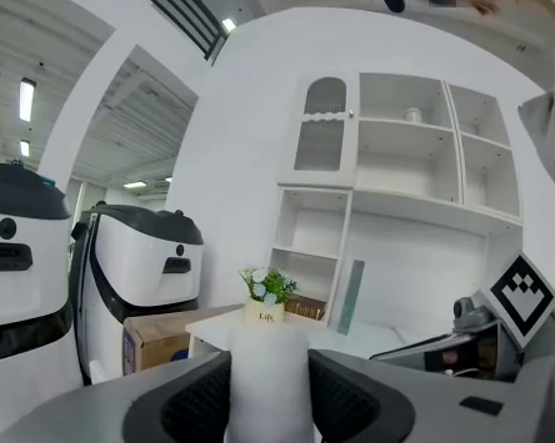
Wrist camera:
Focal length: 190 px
the depth at pixel (278,336) (cm)? Answer in a sentence.
As far as I can tell, pixel (278,336) is 8.5 cm from the camera.
I need to know which of pixel (121,139) and pixel (156,220) is farther from the camera. Answer in a sentence.
Comparing pixel (156,220) and pixel (121,139), the more distant object is pixel (121,139).
Relative to pixel (400,322), how far back does pixel (406,154) sit (cm)? Tell me briefly.
Relative to pixel (400,322), pixel (406,154) is further back by 15.3 cm.
